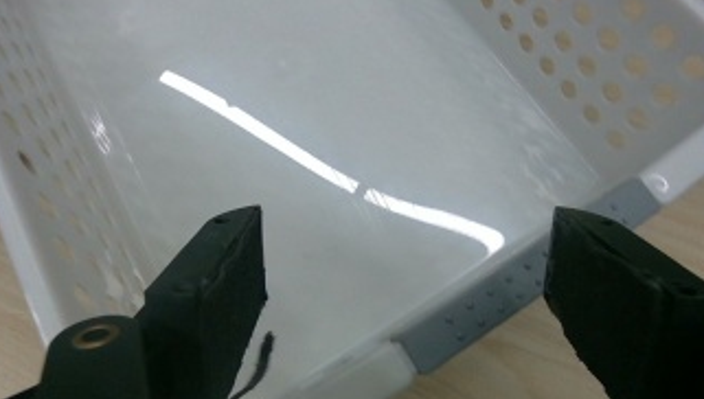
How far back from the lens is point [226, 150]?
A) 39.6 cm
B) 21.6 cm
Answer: B
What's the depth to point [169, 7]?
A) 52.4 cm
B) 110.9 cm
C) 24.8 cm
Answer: C
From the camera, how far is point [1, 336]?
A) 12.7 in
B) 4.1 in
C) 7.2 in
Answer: C
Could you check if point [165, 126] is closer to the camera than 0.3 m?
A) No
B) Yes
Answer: B
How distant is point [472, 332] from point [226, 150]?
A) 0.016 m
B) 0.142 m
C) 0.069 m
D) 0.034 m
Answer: B
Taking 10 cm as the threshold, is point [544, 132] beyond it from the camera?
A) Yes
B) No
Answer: A
